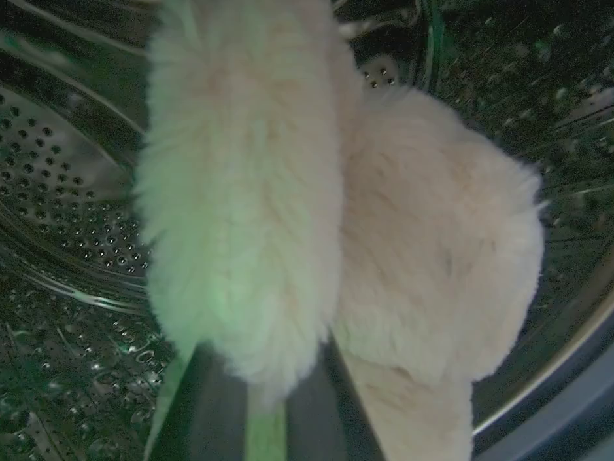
- Compute the depth of the surface at column 558, row 393 in camera coordinates. No need to be exact.
- 18 cm
- How far is the surface at column 558, row 427 from where the picture was taken? No need to be exact.
- 17 cm
- In this image, is the surface at column 543, row 414 over 40 cm away from the camera? Yes or no?
- no
